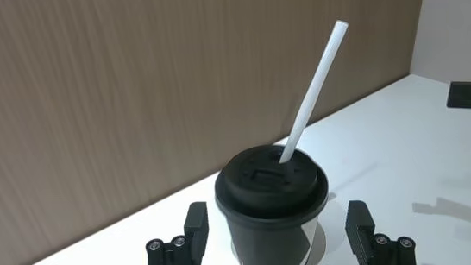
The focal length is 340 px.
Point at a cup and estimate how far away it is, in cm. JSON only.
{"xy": [271, 219], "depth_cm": 24.0}
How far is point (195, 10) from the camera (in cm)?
33.7
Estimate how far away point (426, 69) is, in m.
0.672
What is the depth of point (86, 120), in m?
0.308
